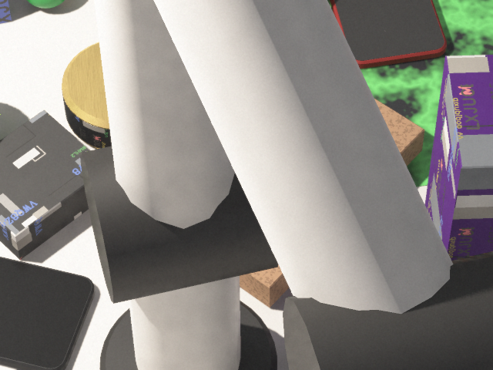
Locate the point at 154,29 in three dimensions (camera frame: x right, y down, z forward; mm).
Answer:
(-43, -72, 782)

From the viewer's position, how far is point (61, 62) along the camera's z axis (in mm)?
1266

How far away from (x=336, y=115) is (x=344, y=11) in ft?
1.991

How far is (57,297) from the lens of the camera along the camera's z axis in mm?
1133

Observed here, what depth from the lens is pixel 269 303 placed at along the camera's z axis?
1131 mm

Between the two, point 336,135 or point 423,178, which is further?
point 423,178

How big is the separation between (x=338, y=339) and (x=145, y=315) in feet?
1.077

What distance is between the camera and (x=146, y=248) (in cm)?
89.9

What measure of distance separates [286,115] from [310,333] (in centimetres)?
8.8

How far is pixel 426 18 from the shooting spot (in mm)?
1278

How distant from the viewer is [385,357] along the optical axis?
667mm

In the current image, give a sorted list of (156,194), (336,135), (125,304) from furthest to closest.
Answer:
(125,304) → (156,194) → (336,135)

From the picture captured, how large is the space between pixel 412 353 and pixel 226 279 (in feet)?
0.999

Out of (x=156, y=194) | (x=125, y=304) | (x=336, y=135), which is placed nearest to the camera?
(x=336, y=135)

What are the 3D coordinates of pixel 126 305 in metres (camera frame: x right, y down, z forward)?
(-0.081, 0.081, 1.139)

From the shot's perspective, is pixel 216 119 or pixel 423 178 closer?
pixel 216 119

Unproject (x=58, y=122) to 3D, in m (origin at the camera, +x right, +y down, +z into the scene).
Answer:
(-0.133, -0.044, 1.193)

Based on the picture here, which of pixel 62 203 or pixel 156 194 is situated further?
pixel 62 203

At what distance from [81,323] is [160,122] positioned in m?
0.321

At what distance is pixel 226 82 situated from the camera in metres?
0.691

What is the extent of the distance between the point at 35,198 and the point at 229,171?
296 millimetres

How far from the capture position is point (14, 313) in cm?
112.6

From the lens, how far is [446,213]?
1042 millimetres
